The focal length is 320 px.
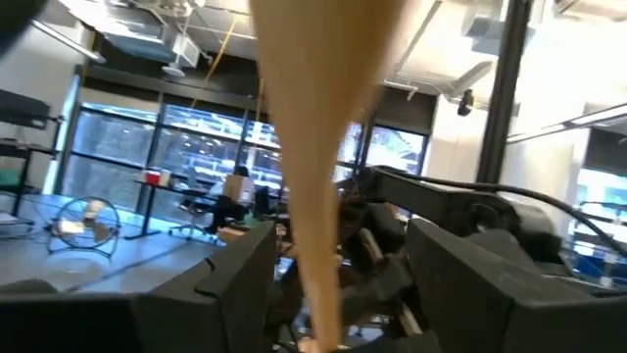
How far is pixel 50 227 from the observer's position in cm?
365.4

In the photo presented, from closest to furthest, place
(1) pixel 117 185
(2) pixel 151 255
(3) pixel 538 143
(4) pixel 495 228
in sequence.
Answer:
1. (4) pixel 495 228
2. (2) pixel 151 255
3. (3) pixel 538 143
4. (1) pixel 117 185

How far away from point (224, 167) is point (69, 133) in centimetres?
253.5

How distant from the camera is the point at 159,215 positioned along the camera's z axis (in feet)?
15.62

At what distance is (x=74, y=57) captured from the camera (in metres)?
4.82

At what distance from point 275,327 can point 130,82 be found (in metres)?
5.55

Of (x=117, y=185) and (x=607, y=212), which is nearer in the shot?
(x=607, y=212)

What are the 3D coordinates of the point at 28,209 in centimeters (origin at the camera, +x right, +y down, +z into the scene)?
(-372.6, 38.7, 407.4)

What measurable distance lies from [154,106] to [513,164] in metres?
5.43

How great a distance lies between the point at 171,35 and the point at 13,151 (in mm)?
2306

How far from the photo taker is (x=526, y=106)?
4.05m

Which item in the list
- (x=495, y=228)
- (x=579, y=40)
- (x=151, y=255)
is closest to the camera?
(x=495, y=228)

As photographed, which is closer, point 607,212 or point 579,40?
point 579,40

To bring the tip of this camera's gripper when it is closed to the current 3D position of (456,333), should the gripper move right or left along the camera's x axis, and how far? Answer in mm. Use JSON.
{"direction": "right", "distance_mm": 24}

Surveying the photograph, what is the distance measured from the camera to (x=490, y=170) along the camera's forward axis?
0.64 meters

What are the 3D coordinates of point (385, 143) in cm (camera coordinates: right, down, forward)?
(111.4, -57.3, 507.0)

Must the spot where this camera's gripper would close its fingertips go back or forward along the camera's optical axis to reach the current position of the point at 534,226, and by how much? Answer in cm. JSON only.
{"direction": "forward", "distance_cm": 16.1}

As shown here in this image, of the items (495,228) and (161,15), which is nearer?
(495,228)

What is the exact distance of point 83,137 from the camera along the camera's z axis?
4985 millimetres

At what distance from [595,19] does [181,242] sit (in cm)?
529.3

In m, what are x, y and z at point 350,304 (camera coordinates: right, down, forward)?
(0.023, 0.084, 0.213)

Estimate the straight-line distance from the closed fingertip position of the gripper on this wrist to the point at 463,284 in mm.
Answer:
44

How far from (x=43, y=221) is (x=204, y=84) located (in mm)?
2806

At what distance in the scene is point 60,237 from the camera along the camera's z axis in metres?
3.45

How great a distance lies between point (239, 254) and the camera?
78mm

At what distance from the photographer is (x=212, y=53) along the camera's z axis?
502.3 cm

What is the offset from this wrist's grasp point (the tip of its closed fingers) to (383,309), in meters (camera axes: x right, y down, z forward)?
(0.038, 0.073, 0.114)
